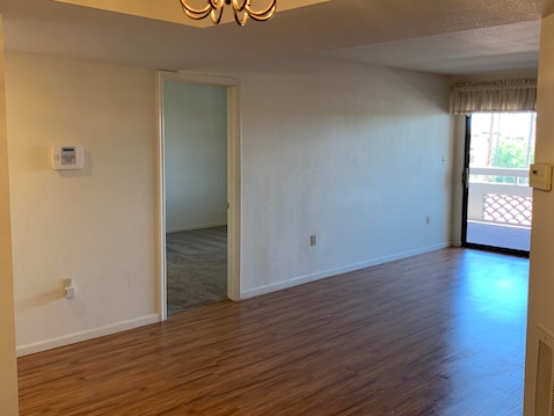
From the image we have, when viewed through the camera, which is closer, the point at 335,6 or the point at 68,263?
the point at 335,6

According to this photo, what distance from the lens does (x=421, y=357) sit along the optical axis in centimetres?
370

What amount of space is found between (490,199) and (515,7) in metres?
6.36

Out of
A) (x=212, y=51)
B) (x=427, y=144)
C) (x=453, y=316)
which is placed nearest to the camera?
(x=212, y=51)

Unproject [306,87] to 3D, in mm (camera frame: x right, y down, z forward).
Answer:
(311, -1262, 5334)

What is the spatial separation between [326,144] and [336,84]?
2.26 ft

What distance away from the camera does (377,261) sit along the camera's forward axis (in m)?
6.40

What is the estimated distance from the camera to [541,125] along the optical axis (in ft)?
7.72

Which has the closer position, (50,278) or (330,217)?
(50,278)

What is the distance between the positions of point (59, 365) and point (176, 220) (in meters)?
5.01

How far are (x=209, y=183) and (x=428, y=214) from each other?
3.77 m

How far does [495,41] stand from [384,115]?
6.57 ft

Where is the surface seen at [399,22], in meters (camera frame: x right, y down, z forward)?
(0.59, -0.89, 2.42)

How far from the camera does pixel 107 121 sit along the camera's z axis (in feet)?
13.1

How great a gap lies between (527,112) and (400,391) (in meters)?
4.84

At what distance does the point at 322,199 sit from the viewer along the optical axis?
564 cm

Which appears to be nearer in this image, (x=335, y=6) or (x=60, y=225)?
(x=335, y=6)

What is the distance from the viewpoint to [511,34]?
160 inches

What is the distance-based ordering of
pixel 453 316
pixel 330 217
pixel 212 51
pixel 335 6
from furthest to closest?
pixel 330 217 > pixel 453 316 > pixel 212 51 > pixel 335 6

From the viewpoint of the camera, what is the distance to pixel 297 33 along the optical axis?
2.72 meters

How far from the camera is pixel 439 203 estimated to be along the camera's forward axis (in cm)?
728

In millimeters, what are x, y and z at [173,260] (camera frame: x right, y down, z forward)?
(-1308, 658, 6592)

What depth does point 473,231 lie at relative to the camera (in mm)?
7935
